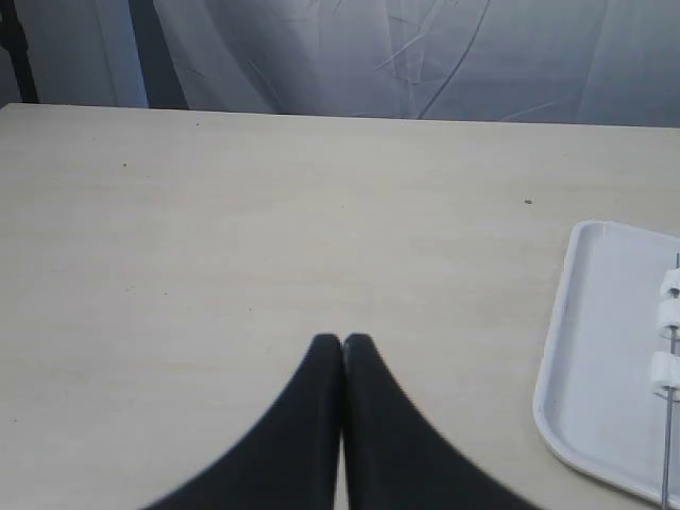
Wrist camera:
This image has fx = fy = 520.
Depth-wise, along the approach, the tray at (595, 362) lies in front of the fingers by 18.8 cm.
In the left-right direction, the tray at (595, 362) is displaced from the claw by 16.4 cm to the right.
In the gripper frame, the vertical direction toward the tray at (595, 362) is down.
